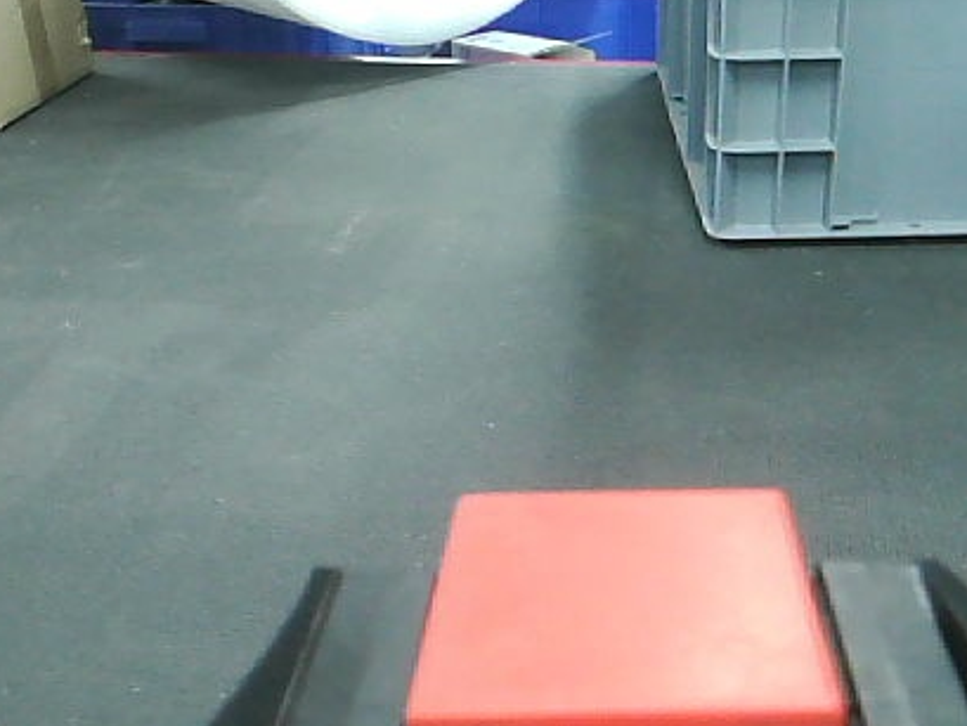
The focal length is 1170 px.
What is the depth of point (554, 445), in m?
0.610
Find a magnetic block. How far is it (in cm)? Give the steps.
Pixel: (630, 708)
Endpoints: (410, 710), (845, 710)
Size in the image = 845 - 410 = 435 px
True size ≈ 3.3 cm
Distance = focal length · true size / size in the image = 1170 · 3.3 / 435 = 8.9 cm
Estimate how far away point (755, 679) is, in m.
0.090
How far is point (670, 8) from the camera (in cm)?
115.0
